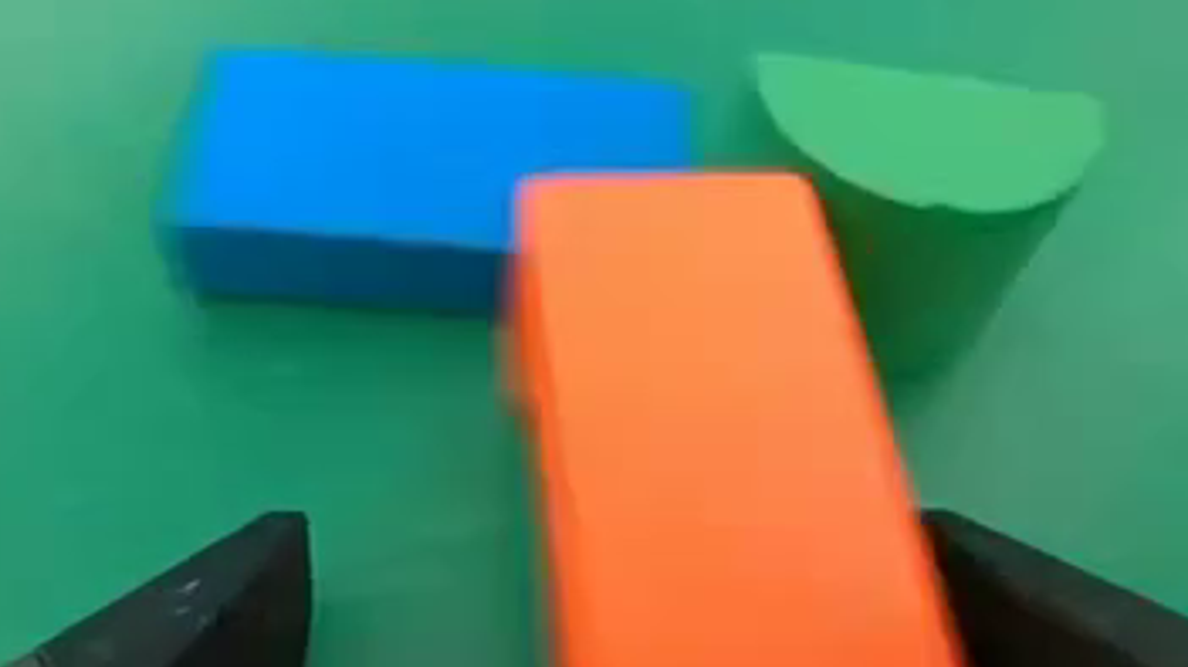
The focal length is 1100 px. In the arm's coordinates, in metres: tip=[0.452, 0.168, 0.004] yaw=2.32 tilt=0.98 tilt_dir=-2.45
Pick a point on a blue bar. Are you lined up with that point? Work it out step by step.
Blue bar: at (404, 170)
Where the gripper would land if lowered straight down: (597, 578)
Error right in the image ≈ -0.022 m
Error up in the image ≈ 0.049 m
Image right, in the arm's axes = (cos(yaw), sin(yaw)) = (cos(2.32), sin(2.32)) = (-0.681, 0.732)
Image up, in the arm's axes = (-sin(yaw), cos(yaw)) = (-0.732, -0.681)
Move = error right · image right + error up · image up = -0.022 · (-0.681, 0.732) + 0.049 · (-0.732, -0.681) = (-0.021, -0.049) m
Goal = tip + move = (0.452, 0.168) + (-0.021, -0.049) = (0.431, 0.119) m
Distance to move = √((-0.021)² + (-0.049)²) = 0.053 m
Lined up (within 0.02 m)? 0.053 ≥ 0.02, so no
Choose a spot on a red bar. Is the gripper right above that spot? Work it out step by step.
Red bar: at (722, 499)
Where the gripper would land if lowered straight down: (597, 578)
Error right in the image ≈ 0.007 m
Error up in the image ≈ -0.003 m
Image right, in the arm's axes = (cos(yaw), sin(yaw)) = (cos(2.32), sin(2.32)) = (-0.681, 0.732)
Image up, in the arm's axes = (-sin(yaw), cos(yaw)) = (-0.732, -0.681)
Move = error right · image right + error up · image up = 0.007 · (-0.681, 0.732) + (-0.003) · (-0.732, -0.681) = (-0.003, 0.007) m
Goal = tip + move = (0.452, 0.168) + (-0.003, 0.007) = (0.449, 0.175) m
Distance to move = √((-0.003)² + 0.007²) = 0.008 m
Lined up (within 0.02 m)? 0.008 < 0.02, so yes
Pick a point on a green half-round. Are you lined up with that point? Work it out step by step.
Green half-round: at (932, 154)
Where the gripper would land if lowered straight down: (597, 578)
Error right in the image ≈ 0.034 m
Error up in the image ≈ 0.037 m
Image right, in the arm's axes = (cos(yaw), sin(yaw)) = (cos(2.32), sin(2.32)) = (-0.681, 0.732)
Image up, in the arm's axes = (-sin(yaw), cos(yaw)) = (-0.732, -0.681)
Move = error right · image right + error up · image up = 0.034 · (-0.681, 0.732) + 0.037 · (-0.732, -0.681) = (-0.050, 0.000) m
Goal = tip + move = (0.452, 0.168) + (-0.050, 0.000) = (0.402, 0.168) m
Distance to move = √((-0.050)² + 0.000²) = 0.050 m
Lined up (within 0.02 m)? 0.050 ≥ 0.02, so no
